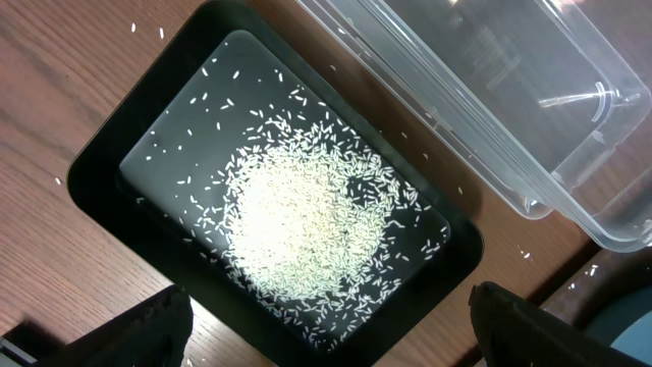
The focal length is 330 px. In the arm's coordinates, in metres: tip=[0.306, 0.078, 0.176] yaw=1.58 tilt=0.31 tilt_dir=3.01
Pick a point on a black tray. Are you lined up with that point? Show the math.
Black tray: pixel (103, 194)
Where the gripper would land: (317, 192)
Gap right in the picture ~ -0.168 m
Gap up in the picture ~ 0.000 m
Picture right, in the arm's axes = (cos(yaw), sin(yaw)) = (cos(1.58), sin(1.58)) = (-0.009, 1.000)
Picture up, in the arm's axes = (-sin(yaw), cos(yaw)) = (-1.000, -0.009)
Move = gap right * picture right + gap up * picture up = -0.168 * (-0.009, 1.000) + 0.000 * (-1.000, -0.009) = (0.002, -0.168) m
Goal = tip + move = (0.306, 0.078) + (0.002, -0.168) = (0.308, -0.090) m
Distance to move = sqrt(0.002**2 + (-0.168)**2) = 0.168 m
Lined up (within 0.02 m)? 0.168 >= 0.02, so no
